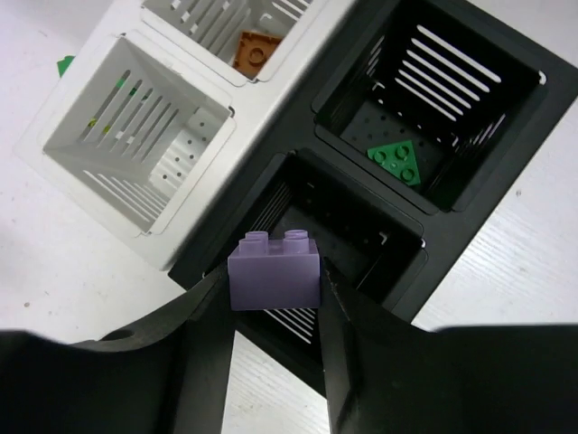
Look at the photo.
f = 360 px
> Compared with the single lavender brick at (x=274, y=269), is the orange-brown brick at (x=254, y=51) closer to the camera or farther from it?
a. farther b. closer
a
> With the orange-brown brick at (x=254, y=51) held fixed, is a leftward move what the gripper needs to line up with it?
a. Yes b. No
a
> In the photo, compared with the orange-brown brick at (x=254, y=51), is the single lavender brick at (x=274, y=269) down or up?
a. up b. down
b
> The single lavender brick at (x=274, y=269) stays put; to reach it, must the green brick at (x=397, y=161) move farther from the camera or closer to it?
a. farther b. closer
b
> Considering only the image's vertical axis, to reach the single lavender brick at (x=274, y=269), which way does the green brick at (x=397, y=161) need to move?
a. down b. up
a
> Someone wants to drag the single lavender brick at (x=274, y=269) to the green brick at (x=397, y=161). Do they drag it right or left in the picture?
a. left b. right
b
